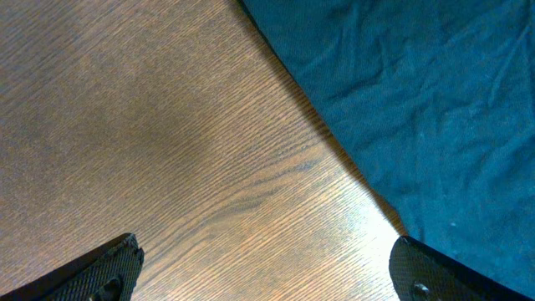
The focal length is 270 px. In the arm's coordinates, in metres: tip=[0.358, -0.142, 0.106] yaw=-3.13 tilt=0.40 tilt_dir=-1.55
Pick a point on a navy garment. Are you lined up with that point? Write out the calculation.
Navy garment: pixel (411, 70)
Where the gripper would land: (266, 189)
Offset right in the picture ≈ 0.099 m
Offset up in the picture ≈ 0.088 m
Picture right, in the arm's axes = (cos(yaw), sin(yaw)) = (cos(-3.13), sin(-3.13)) = (-1.000, -0.012)
Picture up, in the arm's axes = (-sin(yaw), cos(yaw)) = (0.012, -1.000)
Move = offset right * picture right + offset up * picture up = 0.099 * (-1.000, -0.012) + 0.088 * (0.012, -1.000) = (-0.098, -0.089) m
New position = tip + move = (0.358, -0.142) + (-0.098, -0.089) = (0.260, -0.231) m
Distance to move = sqrt((-0.098)^2 + (-0.089)^2) = 0.132 m
Lined up (within 0.02 m)? 0.132 >= 0.02, so no
